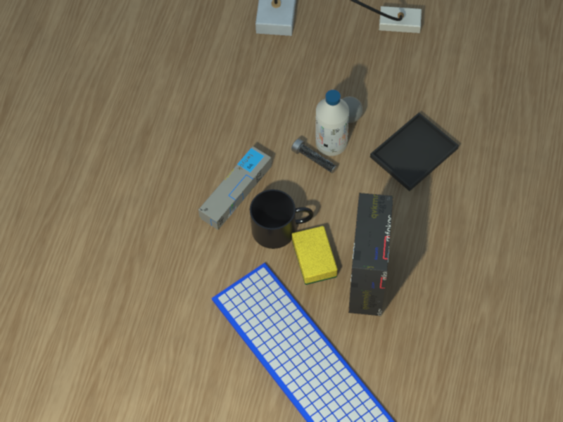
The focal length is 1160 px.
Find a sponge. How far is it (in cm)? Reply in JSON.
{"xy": [314, 255], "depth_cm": 230.9}
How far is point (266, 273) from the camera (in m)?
2.313
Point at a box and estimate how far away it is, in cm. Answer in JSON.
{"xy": [235, 188], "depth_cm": 238.3}
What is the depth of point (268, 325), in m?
2.261
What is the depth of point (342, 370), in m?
2.214
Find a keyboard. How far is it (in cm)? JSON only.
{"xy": [296, 351], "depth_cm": 223.6}
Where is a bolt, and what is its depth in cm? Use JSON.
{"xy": [312, 155], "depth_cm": 243.6}
